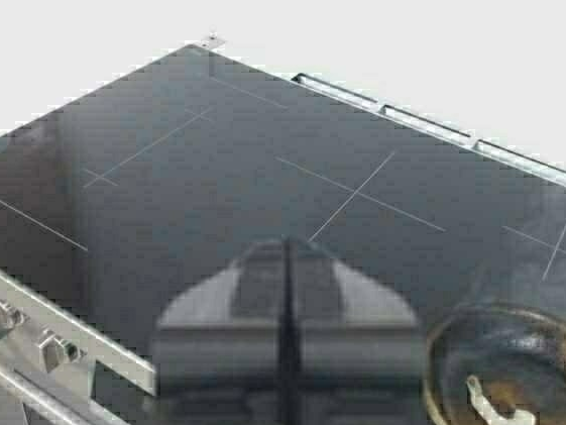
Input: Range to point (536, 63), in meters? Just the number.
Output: 0.807
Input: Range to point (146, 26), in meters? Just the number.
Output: 1.063
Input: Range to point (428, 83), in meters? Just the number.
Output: 0.892
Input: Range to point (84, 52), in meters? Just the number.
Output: 1.023
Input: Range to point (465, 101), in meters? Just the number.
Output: 0.880
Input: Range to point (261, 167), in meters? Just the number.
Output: 0.789
